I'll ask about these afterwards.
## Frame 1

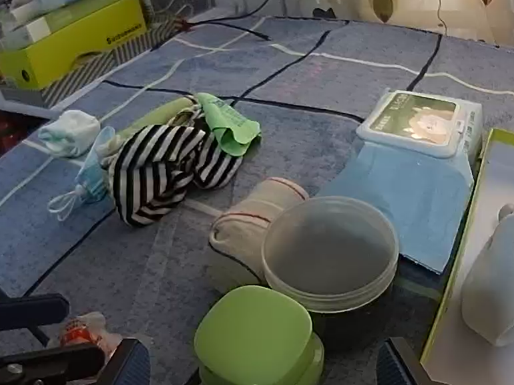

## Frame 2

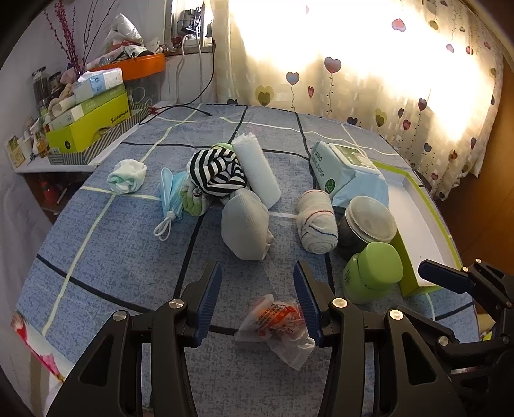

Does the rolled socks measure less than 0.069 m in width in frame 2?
Yep
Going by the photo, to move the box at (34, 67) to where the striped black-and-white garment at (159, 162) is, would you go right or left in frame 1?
Right
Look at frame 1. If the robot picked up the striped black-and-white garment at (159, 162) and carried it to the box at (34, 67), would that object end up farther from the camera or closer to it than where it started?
Farther
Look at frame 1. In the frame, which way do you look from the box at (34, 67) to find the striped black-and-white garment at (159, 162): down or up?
Down
